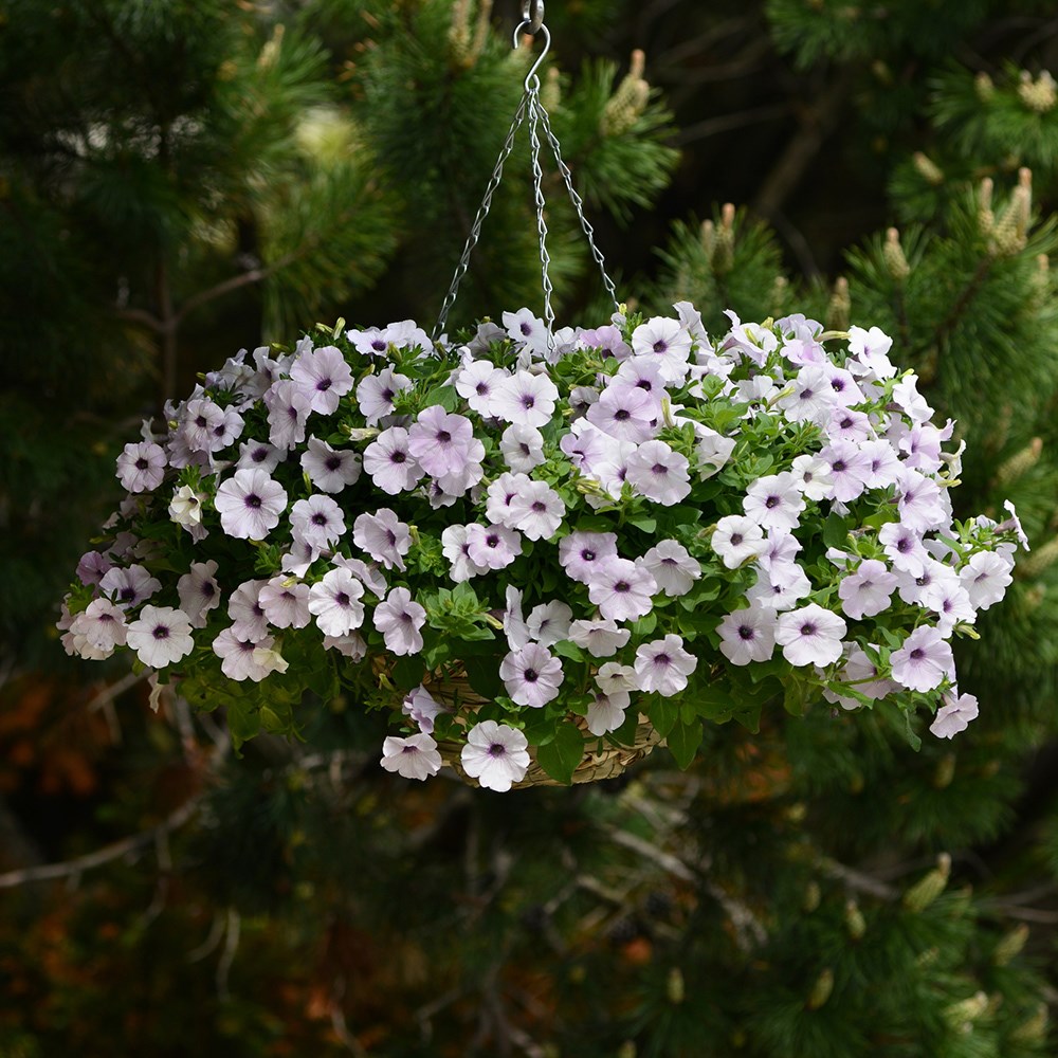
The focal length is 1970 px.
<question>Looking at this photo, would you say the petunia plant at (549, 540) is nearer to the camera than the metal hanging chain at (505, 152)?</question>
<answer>Yes.</answer>
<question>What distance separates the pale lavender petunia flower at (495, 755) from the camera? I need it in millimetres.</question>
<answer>1325 mm.</answer>
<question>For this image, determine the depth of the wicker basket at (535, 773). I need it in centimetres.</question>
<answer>142 cm.</answer>
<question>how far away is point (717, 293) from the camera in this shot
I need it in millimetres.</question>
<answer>1969 mm.</answer>
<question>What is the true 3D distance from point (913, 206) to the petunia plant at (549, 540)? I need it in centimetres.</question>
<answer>104 cm.</answer>
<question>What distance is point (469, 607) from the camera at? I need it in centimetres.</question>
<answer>132 cm.</answer>
